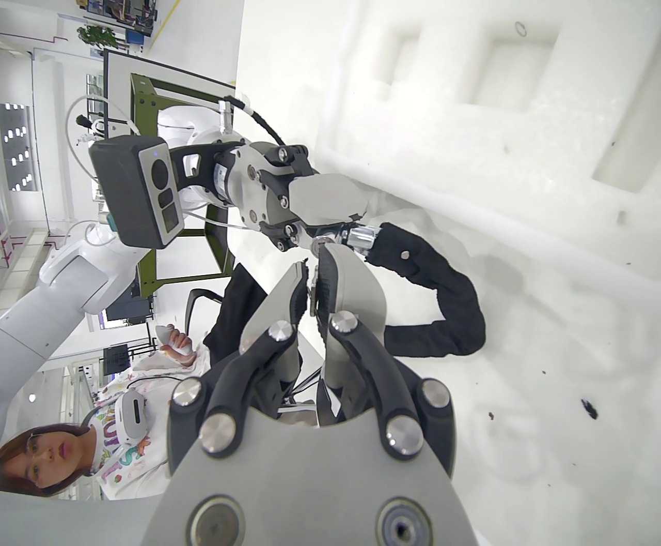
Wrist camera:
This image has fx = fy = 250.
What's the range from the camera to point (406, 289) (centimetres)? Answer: 26.1
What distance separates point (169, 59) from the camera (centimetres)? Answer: 316.4
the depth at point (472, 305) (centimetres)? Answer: 19.4
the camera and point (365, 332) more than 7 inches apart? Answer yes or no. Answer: No.
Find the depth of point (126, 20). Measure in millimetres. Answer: 3444
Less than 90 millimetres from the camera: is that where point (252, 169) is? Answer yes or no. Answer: No.
